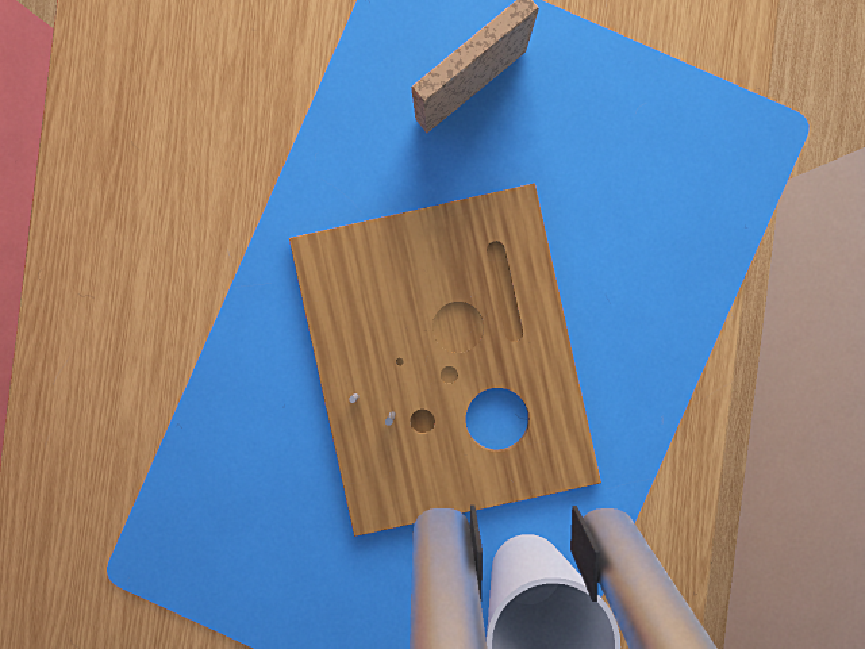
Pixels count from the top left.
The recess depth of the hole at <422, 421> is 0.7 centimetres.
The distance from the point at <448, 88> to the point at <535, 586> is 33.9 centimetres.
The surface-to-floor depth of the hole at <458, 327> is 0.3 centimetres.
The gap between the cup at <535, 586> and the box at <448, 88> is 28.2 centimetres.
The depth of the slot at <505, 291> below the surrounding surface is 0.4 centimetres.
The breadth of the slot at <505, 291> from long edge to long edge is 1.3 centimetres.
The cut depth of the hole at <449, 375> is 0.3 centimetres.
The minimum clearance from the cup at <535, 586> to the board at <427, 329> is 2.5 centimetres.
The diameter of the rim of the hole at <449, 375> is 1.2 centimetres.
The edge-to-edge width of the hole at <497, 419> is 4.4 centimetres.
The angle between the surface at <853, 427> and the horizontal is 90°.
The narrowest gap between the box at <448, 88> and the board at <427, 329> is 5.2 centimetres.
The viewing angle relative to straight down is 1°.
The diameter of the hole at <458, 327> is 3.6 centimetres.
